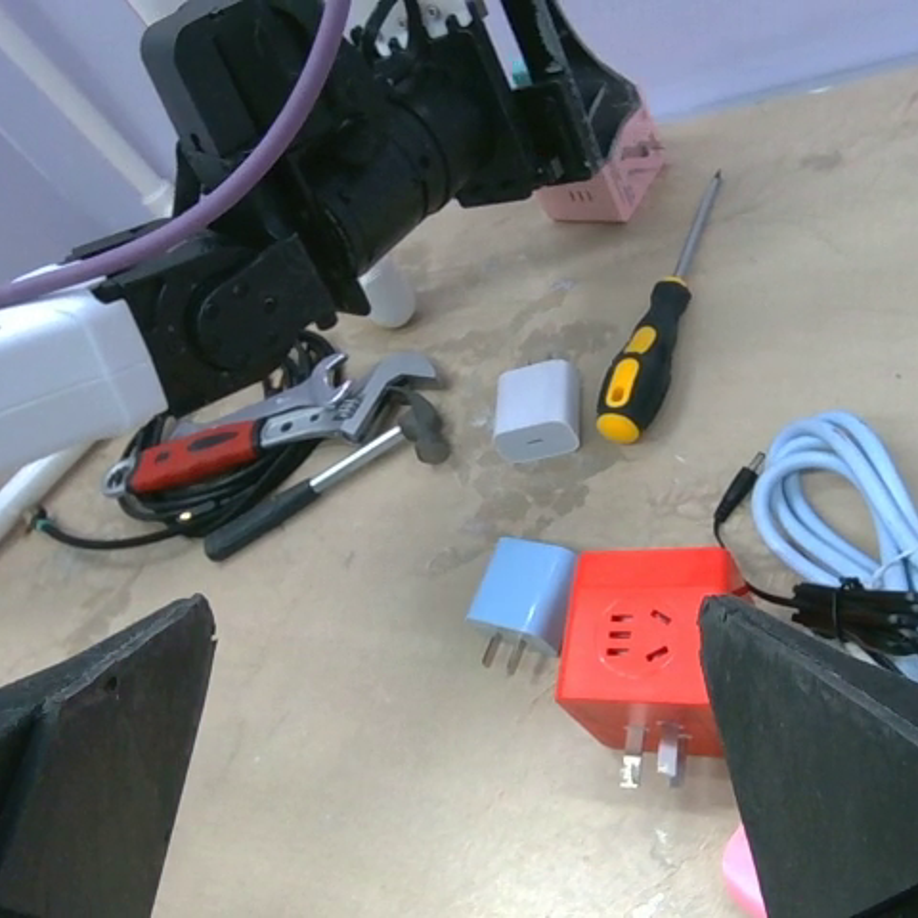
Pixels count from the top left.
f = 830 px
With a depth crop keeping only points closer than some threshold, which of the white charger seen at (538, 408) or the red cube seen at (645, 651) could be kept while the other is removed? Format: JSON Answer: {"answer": "the red cube"}
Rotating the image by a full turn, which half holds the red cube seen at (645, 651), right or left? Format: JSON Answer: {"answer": "right"}
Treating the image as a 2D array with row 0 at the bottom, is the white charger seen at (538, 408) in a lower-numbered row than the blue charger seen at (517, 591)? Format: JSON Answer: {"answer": "no"}
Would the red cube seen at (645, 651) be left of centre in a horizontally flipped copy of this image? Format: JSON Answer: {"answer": "yes"}
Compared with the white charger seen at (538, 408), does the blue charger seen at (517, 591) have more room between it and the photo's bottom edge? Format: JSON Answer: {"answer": "no"}
